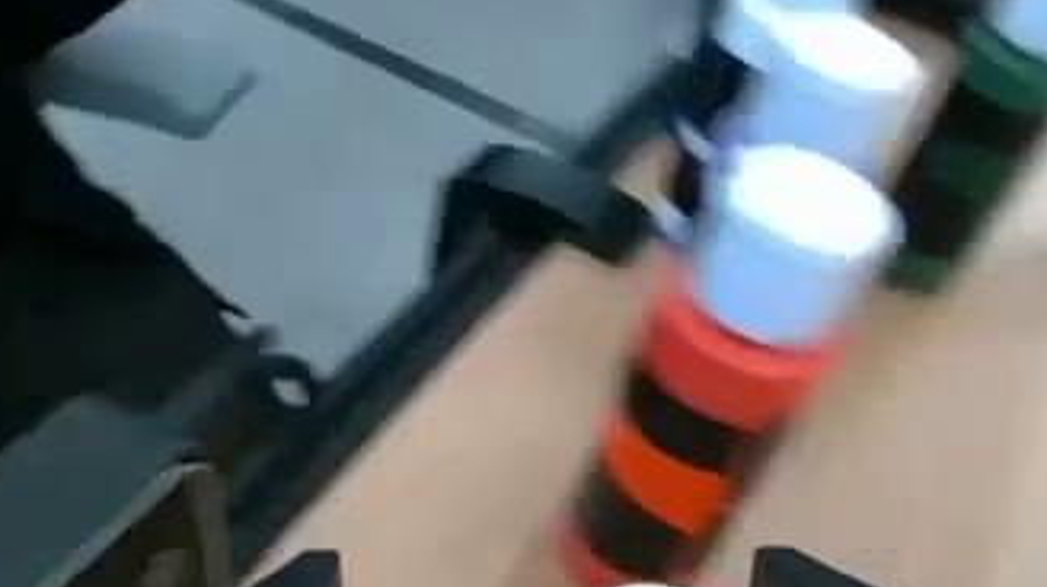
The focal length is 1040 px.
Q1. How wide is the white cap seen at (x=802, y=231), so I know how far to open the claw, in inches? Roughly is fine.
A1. Around 1 in across.

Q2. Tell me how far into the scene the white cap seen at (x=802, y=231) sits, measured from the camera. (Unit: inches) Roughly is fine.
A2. About 6 in from the camera.

